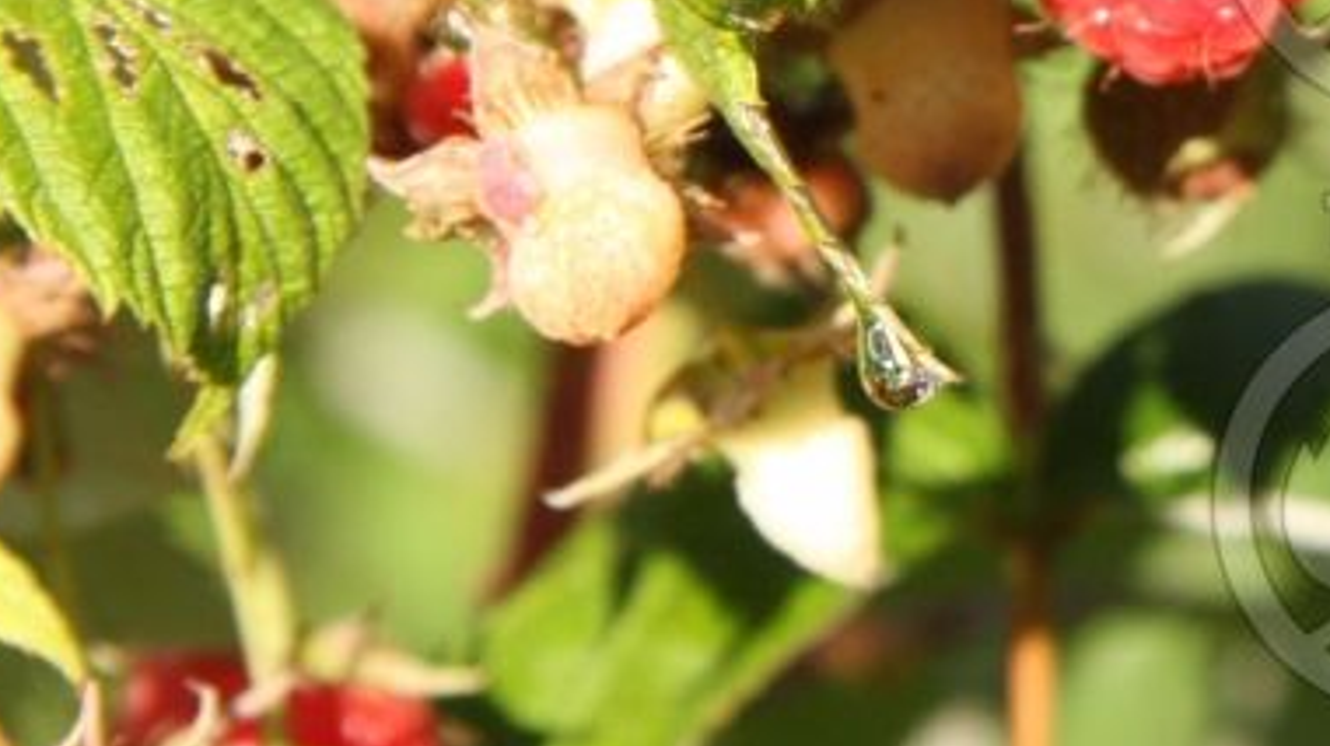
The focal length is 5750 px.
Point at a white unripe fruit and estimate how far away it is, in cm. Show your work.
Location: (582, 222)
Endpoints: (551, 110), (617, 337)
Size in the image = √((617 − 551)² + (337 − 110)²) = 236 px
Actual size ≈ 1.2 cm
Depth = focal length × actual size ÷ size in the image = 5750 × 1.2 ÷ 236 = 29.2 cm
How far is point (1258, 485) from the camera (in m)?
0.407
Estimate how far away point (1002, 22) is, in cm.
32.6
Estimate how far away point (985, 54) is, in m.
0.324
